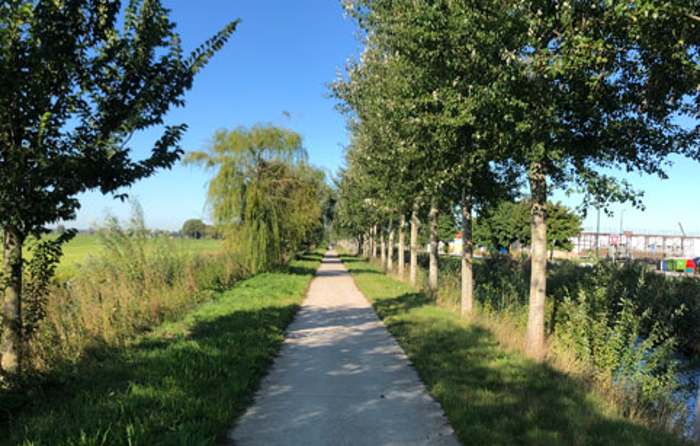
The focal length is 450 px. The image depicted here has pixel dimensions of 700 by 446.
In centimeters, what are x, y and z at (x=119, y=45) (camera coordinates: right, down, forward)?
(-272, -210, 532)

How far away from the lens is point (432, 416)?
16.8 feet

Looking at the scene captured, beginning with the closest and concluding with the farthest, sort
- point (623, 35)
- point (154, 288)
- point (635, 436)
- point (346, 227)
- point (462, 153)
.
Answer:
1. point (635, 436)
2. point (623, 35)
3. point (462, 153)
4. point (154, 288)
5. point (346, 227)

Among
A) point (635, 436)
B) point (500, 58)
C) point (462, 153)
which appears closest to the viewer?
point (635, 436)

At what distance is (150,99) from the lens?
566 cm

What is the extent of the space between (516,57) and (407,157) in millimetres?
4068

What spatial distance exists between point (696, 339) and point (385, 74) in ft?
34.4

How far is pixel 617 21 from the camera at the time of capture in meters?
5.42

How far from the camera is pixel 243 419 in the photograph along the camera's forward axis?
16.5ft

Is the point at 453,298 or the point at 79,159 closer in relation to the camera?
the point at 79,159

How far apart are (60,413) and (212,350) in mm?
2566

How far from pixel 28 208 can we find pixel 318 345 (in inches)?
210

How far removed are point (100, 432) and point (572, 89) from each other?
24.6ft

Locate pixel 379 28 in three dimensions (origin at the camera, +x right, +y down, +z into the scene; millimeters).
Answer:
(731, -4743, 10853)

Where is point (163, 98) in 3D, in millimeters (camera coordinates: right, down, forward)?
(-2415, -1624, 5841)

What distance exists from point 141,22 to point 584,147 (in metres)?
6.93

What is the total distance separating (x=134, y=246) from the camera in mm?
14253

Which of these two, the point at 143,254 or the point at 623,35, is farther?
the point at 143,254

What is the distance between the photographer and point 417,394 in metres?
5.85

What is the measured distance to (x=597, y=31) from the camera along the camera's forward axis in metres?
6.10

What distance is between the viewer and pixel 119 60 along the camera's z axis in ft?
18.0

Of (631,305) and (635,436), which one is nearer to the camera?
(635,436)

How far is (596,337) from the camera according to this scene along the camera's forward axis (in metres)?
7.73
